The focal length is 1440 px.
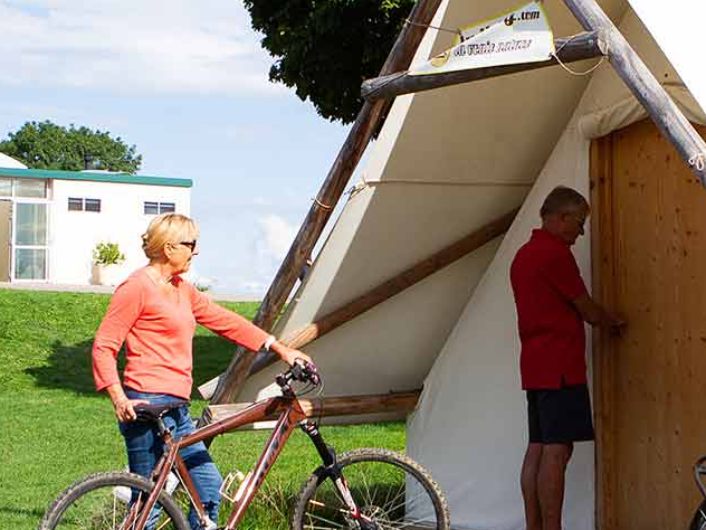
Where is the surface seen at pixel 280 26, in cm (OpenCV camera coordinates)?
(-89, -296, 1789)

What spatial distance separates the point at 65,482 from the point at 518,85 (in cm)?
541

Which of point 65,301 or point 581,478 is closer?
point 581,478

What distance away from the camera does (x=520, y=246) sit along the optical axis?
7756mm

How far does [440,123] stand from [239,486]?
1969mm

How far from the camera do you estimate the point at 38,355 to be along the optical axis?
2235 centimetres

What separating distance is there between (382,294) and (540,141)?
118 cm

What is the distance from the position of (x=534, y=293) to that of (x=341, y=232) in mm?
1168

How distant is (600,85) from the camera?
7.30 m

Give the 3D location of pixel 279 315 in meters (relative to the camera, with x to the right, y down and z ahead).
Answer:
(-0.38, 0.26, 7.74)

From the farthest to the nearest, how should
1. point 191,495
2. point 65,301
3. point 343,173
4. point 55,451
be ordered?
point 65,301
point 55,451
point 343,173
point 191,495

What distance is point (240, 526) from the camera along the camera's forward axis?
7545 mm

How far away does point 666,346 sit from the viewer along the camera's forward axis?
7012mm

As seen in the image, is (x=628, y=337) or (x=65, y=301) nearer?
(x=628, y=337)

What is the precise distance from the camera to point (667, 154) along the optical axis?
701 centimetres

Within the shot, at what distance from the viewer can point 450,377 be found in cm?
825

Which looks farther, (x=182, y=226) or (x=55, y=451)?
(x=55, y=451)

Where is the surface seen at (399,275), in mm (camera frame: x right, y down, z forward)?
(254, 55, 7812)

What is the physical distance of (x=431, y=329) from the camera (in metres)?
8.24

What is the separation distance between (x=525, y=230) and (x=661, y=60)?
1.34 metres

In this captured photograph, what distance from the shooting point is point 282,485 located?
931 centimetres

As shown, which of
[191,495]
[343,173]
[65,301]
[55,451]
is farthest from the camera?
[65,301]

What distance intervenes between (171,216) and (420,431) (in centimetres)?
265
